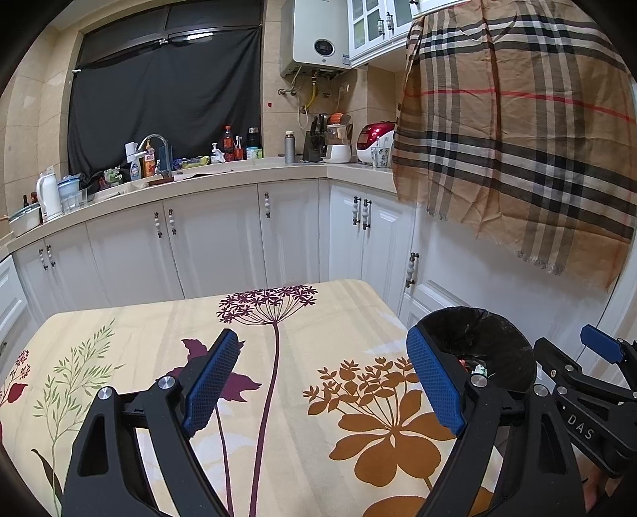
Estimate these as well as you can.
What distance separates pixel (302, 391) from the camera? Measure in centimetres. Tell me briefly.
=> The camera is separated from pixel (302, 391) by 24.2 centimetres.
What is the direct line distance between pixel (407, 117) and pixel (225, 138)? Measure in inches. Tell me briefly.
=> The vector from pixel (407, 117) to pixel (225, 138) has a length of 50.5 inches.
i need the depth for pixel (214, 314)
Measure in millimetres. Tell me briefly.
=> In camera coordinates, pixel (214, 314) has a depth of 362 millimetres.
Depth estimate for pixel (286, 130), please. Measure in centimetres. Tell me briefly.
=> Relative to the camera, pixel (286, 130) sits at a depth of 143.4 centimetres.
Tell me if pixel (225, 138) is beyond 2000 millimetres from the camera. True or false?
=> False.
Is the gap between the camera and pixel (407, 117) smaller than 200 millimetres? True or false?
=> False.
